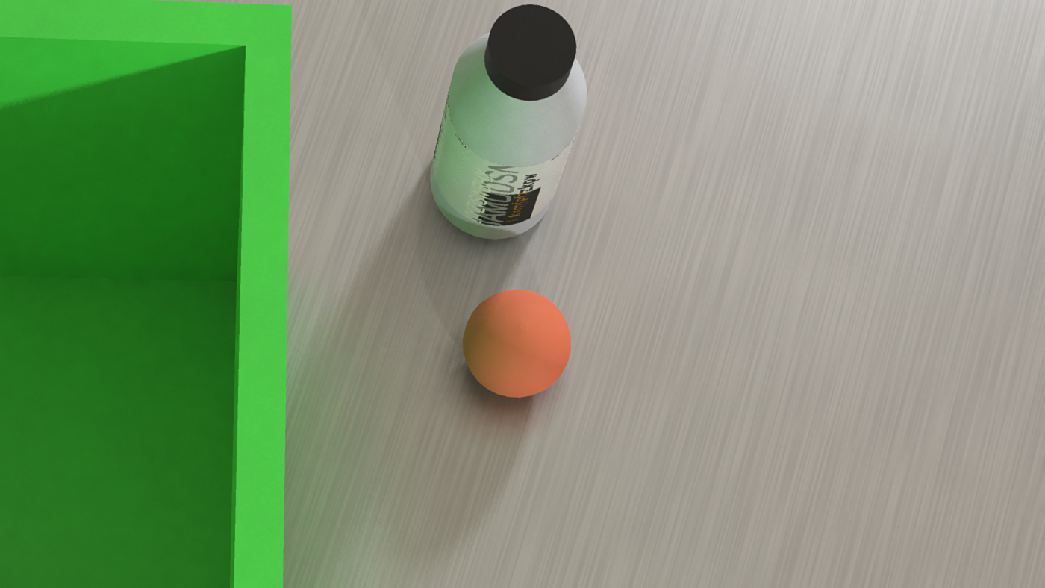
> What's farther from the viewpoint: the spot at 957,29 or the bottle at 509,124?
The spot at 957,29.
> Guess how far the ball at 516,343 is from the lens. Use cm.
93.5 centimeters.
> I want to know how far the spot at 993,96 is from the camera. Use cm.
103.1 centimeters.
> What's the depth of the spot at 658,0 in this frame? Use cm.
102.8 centimeters.
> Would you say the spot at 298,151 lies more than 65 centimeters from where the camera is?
Yes.
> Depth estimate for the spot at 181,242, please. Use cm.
92.5 centimeters.
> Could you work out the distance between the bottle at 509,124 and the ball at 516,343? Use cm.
8.6 centimeters.
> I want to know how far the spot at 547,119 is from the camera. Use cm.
89.5 centimeters.
